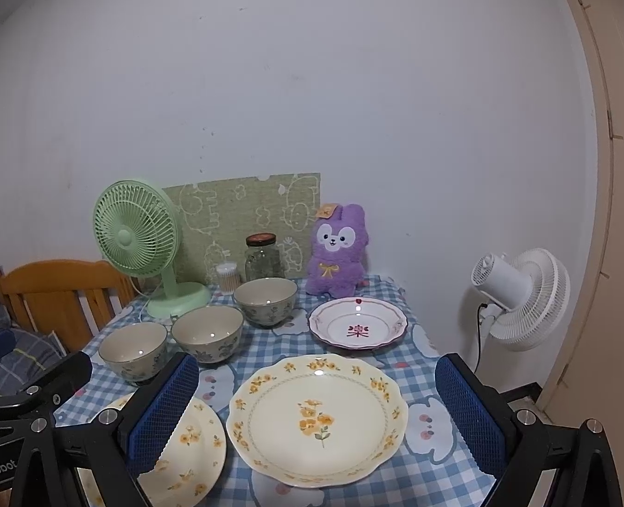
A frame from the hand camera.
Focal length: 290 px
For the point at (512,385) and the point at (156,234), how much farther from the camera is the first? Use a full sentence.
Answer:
The depth of the point at (512,385) exceeds that of the point at (156,234) by 47.1 cm.
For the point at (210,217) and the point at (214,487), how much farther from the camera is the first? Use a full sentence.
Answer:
The depth of the point at (210,217) exceeds that of the point at (214,487) by 49.1 cm.
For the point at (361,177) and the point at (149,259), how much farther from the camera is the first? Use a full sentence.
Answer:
The depth of the point at (361,177) exceeds that of the point at (149,259) by 17.8 cm.
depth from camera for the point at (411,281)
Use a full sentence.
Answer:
The distance between the lens and the point at (411,281) is 77.5 cm.
